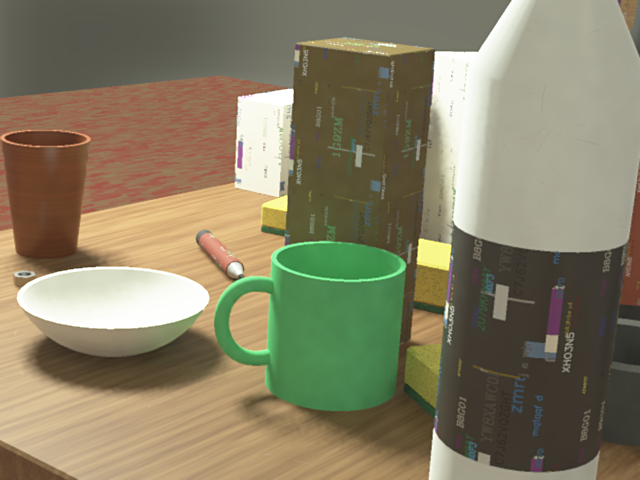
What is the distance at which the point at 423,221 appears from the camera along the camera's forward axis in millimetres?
1070

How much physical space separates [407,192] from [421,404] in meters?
0.155

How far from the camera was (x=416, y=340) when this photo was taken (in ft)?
2.856

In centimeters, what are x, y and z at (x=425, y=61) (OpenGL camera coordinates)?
(7.2, 12.2, -80.3)

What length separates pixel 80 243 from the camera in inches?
41.71

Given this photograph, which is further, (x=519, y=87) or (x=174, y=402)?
(x=174, y=402)

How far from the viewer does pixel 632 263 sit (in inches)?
33.28

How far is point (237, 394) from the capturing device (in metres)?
0.755

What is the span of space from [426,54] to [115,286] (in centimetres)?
28.9

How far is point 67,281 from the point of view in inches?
34.07

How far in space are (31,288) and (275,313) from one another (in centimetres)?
19.8

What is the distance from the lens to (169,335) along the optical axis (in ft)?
2.591

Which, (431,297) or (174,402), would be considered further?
(431,297)

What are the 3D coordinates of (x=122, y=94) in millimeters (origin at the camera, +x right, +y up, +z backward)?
(-1075, 792, -6375)

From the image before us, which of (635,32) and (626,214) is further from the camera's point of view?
(635,32)

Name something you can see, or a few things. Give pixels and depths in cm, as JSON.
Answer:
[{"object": "mug", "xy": [325, 324], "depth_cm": 72.4}, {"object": "marker", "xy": [220, 255], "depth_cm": 100.2}]

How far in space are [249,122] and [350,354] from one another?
0.585m

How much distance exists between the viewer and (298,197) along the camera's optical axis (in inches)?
32.30
